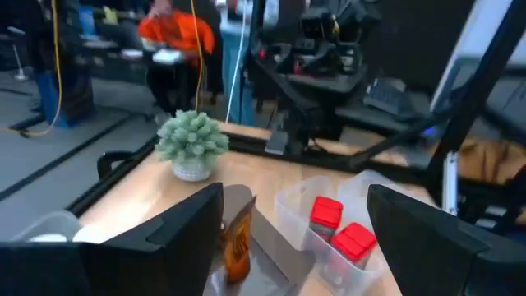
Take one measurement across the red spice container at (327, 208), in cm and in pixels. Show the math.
Physical size: about 4.5 cm
Edge pixels: (311, 214), (339, 223)
Size in pixels = sqrt((339 - 311)^2 + (223 - 214)^2) = 29 px
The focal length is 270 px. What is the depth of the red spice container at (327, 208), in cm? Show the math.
Depth = focal length * physical size / size in pixels = 270 * 4.5 / 29 = 41.9 cm
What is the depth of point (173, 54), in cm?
194.5
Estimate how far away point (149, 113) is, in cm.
295.9
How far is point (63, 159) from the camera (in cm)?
202.0
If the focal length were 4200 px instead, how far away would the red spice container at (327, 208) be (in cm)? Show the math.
Depth = focal length * physical size / size in pixels = 4200 * 4.5 / 29 = 651.7 cm
